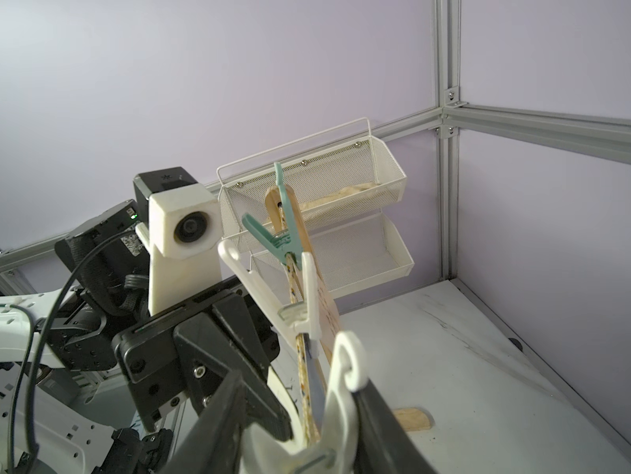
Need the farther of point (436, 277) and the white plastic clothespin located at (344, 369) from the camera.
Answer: point (436, 277)
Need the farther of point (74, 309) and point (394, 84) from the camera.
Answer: point (394, 84)
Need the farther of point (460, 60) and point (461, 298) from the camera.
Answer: point (461, 298)
